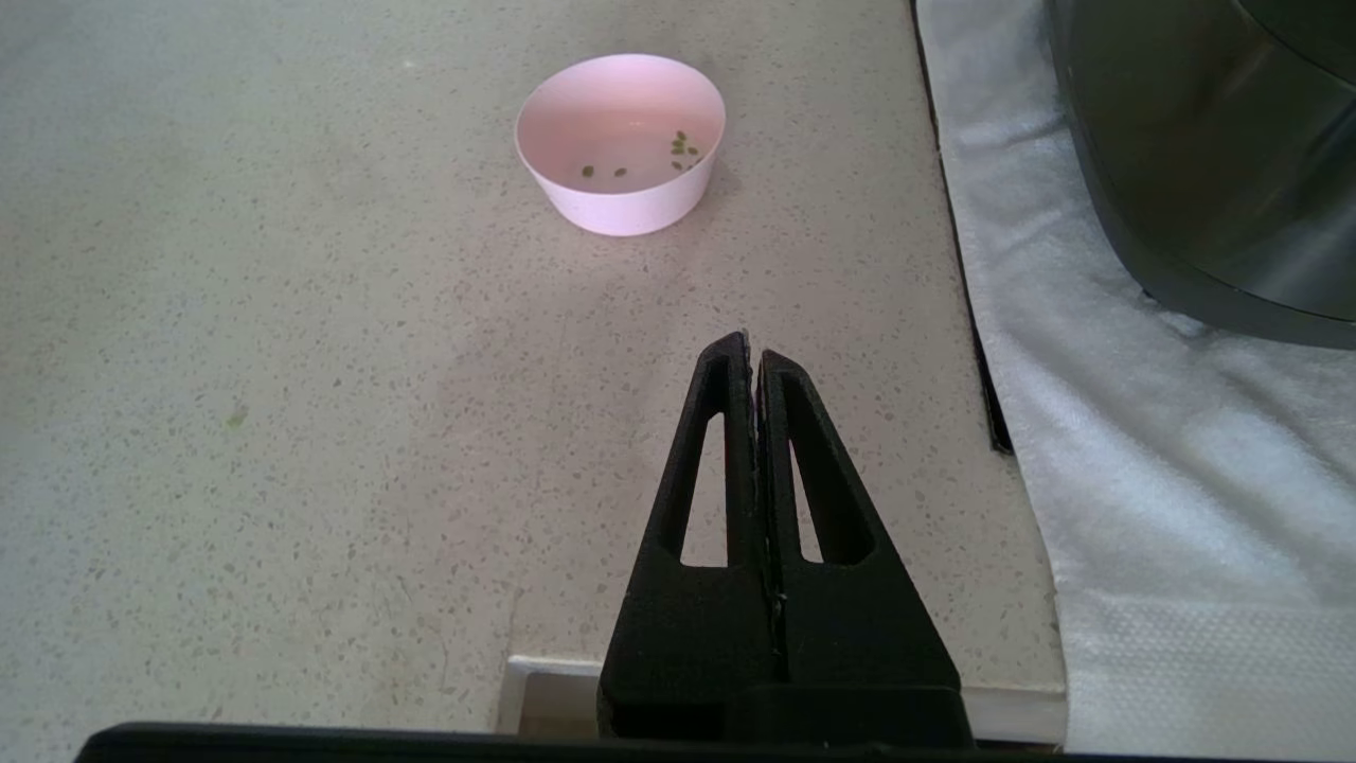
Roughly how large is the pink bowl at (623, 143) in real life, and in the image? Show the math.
True size ≈ 12.2 cm
Edge pixels: (517, 117), (713, 166)
Size in the image = sqrt((713 - 517)^2 + (166 - 117)^2) = 202 px
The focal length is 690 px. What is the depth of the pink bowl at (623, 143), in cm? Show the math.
Depth = focal length * true size / size in the image = 690 * 12.2 / 202 = 41.7 cm
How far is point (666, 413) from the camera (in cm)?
35.5
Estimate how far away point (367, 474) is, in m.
0.345
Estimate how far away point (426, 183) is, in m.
0.448
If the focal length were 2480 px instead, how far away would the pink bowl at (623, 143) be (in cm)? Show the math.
Depth = focal length * true size / size in the image = 2480 * 12.2 / 202 = 149.8 cm
